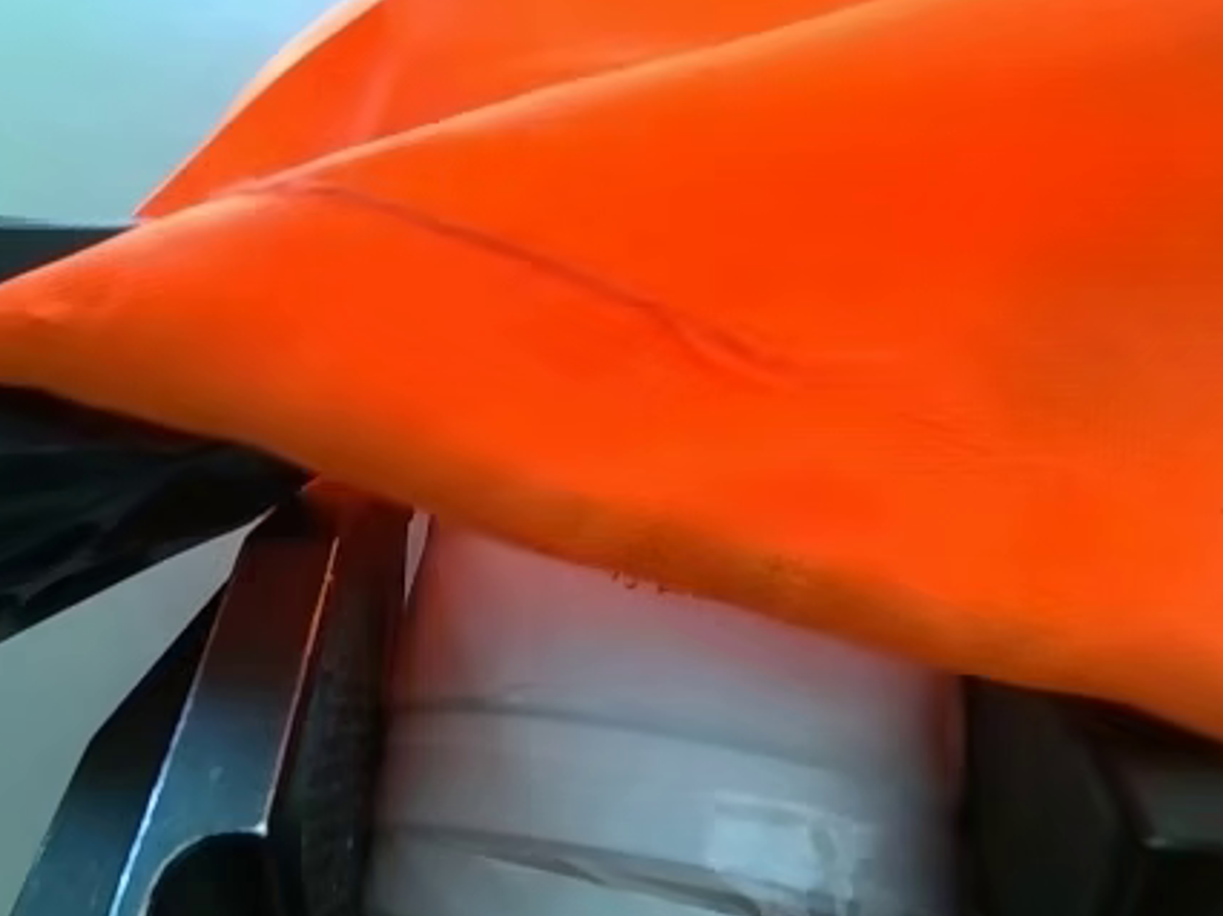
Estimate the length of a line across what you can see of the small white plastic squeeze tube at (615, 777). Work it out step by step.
Actual size ≈ 3.7 cm
Edges: (391, 722), (954, 861)
Apparent size = √((954 - 391)² + (861 - 722)²) = 580 px
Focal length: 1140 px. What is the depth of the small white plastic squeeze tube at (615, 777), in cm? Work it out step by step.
Distance from the camera = focal length × actual size / apparent size = 1140 × 3.7 / 580 = 7.3 cm
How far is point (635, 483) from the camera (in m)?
0.06
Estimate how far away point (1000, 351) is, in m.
0.07
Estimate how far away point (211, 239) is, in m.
0.06
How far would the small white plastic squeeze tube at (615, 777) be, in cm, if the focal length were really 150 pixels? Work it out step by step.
Distance from the camera = focal length × actual size / apparent size = 150 × 3.7 / 580 = 1.0 cm
